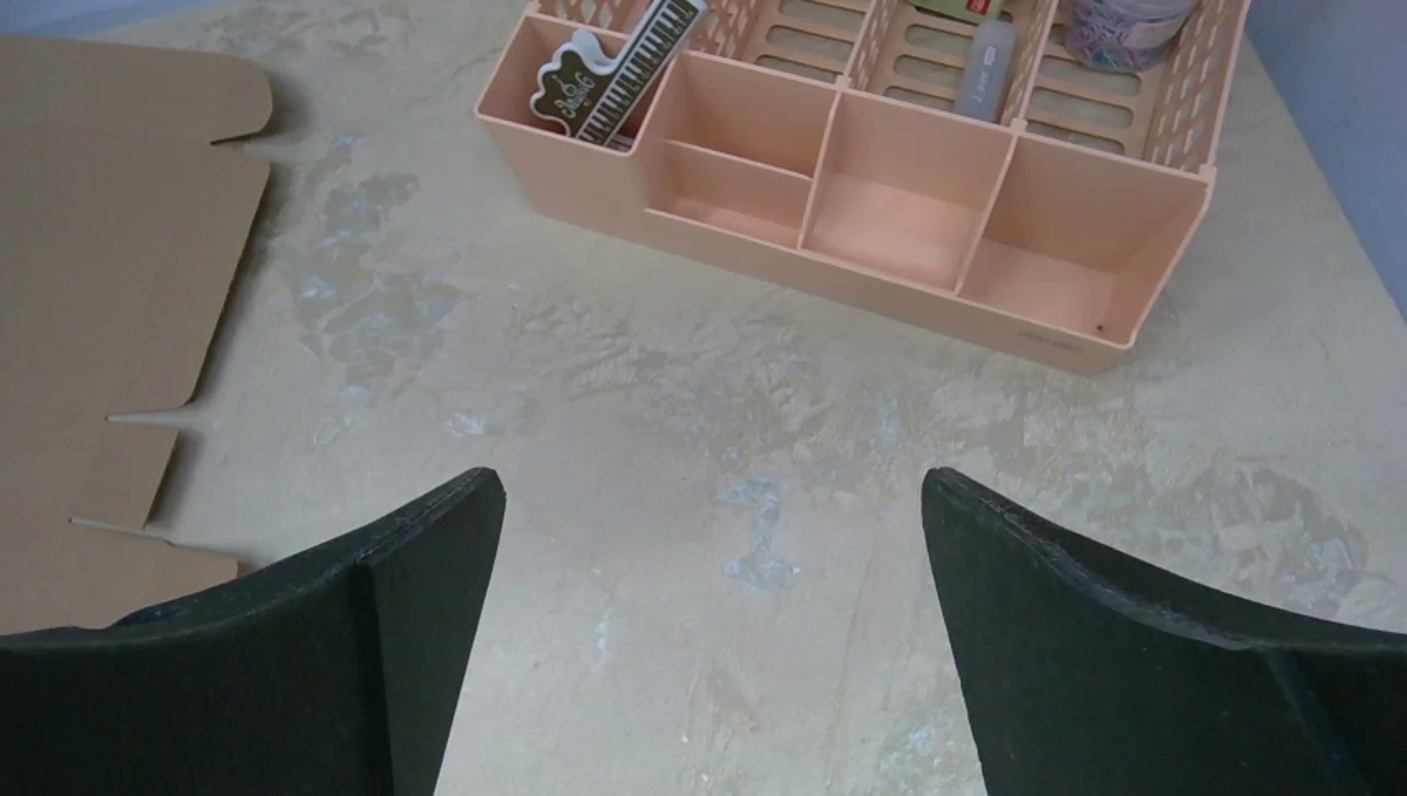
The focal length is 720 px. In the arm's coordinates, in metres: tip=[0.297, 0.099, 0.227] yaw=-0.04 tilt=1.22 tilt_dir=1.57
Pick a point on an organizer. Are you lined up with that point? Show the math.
Organizer: at (921, 228)
Where the gripper would land if lowered vertically: (761, 578)
Offset right in the image ≈ 0.088 m
Offset up in the image ≈ 0.178 m
Image right, in the arm's axes = (cos(yaw), sin(yaw)) = (cos(-0.04), sin(-0.04)) = (0.999, -0.040)
Image up, in the arm's axes = (-sin(yaw), cos(yaw)) = (0.040, 0.999)
Move = offset right · image right + offset up · image up = 0.088 · (0.999, -0.040) + 0.178 · (0.040, 0.999) = (0.095, 0.174) m
New position = tip + move = (0.297, 0.099) + (0.095, 0.174) = (0.392, 0.273) m
Length of the move = √(0.095² + 0.174²) = 0.198 m
Lined up (within 0.02 m)? 0.198 ≥ 0.02, so no
